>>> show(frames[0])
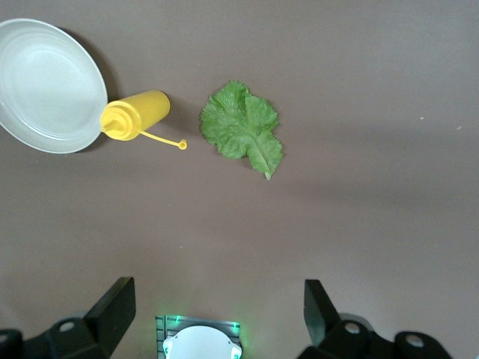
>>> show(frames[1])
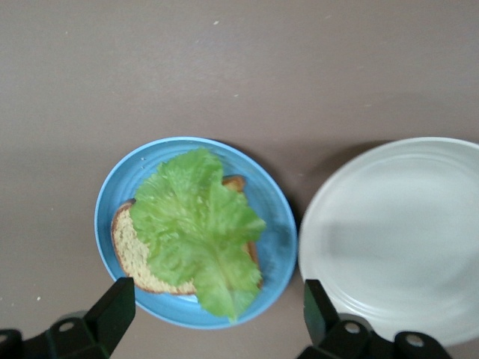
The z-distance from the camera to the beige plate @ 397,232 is 26.1 cm.
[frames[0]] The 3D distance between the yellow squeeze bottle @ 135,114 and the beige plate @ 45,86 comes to 23.9 cm.
